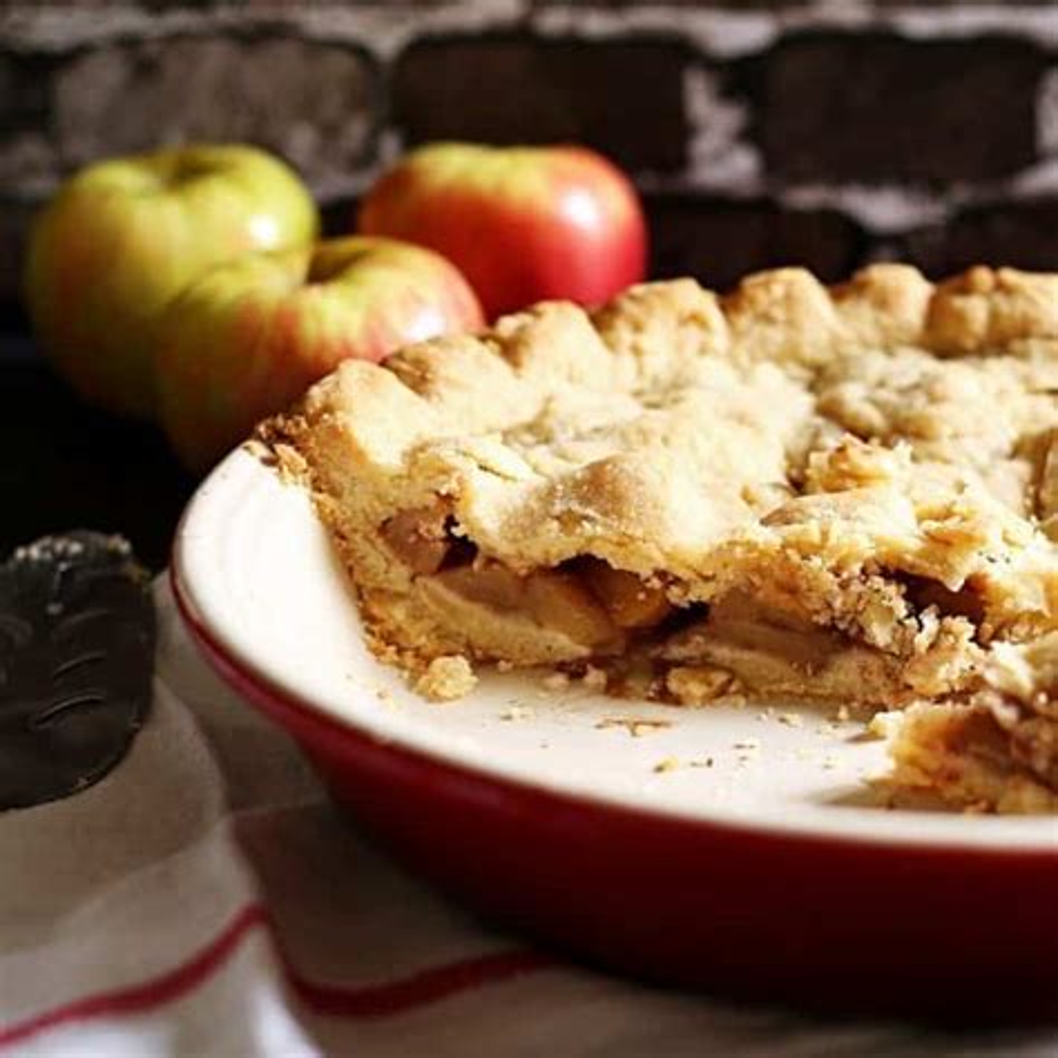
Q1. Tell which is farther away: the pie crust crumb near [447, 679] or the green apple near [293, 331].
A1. The green apple

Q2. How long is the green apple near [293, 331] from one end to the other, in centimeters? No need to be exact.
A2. Approximately 8cm

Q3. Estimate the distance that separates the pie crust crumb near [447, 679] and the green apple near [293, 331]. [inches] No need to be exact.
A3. Approximately 6in

